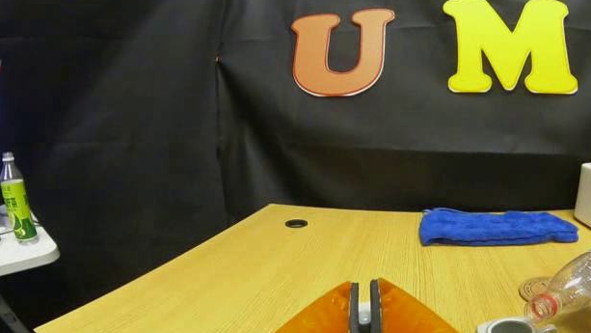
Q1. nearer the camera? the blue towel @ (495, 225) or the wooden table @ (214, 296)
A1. The wooden table is closer to the camera.

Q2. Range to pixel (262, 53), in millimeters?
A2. Pixel (262, 53) sits about 885 mm away.

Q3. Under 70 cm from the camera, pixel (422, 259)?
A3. yes

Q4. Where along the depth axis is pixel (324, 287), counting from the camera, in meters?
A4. About 0.410 m from the camera.

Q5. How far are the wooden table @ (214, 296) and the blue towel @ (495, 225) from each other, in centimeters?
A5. Roughly 54.2 cm.

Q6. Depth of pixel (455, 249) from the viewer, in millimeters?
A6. About 488 mm.

